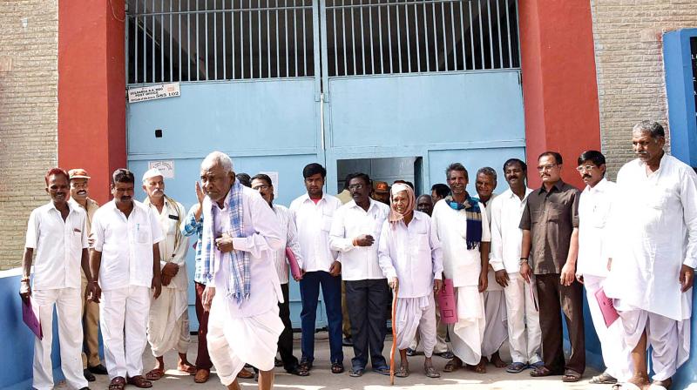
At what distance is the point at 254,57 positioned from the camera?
34.9ft

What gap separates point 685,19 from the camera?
7.35m

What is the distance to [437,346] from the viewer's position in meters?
6.54

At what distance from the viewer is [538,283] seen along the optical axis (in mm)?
5523

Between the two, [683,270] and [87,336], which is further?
[87,336]

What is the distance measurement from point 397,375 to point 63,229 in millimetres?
3147

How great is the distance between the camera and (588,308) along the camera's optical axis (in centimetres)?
578

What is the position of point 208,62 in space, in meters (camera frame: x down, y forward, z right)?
(-2.23, 10.46, -2.34)

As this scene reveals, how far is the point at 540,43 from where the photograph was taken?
7.22m

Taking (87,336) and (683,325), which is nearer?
(683,325)

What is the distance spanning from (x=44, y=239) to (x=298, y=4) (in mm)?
4895

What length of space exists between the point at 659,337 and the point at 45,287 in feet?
15.6

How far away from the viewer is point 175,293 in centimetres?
599

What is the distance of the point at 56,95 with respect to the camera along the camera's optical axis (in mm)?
7465

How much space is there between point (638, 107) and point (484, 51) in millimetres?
2300

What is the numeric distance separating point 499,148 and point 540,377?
10.3 feet

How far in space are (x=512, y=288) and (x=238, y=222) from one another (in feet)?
9.27

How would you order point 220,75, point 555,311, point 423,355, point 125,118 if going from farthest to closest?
point 220,75
point 125,118
point 423,355
point 555,311

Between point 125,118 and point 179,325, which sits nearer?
point 179,325

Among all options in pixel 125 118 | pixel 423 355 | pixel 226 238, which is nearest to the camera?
pixel 226 238

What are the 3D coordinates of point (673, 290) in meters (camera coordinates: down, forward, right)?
(0.68, 4.45, 2.31)

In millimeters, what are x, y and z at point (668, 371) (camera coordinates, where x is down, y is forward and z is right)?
(1284, 4543, 2331)

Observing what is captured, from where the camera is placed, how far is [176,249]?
5.99 m
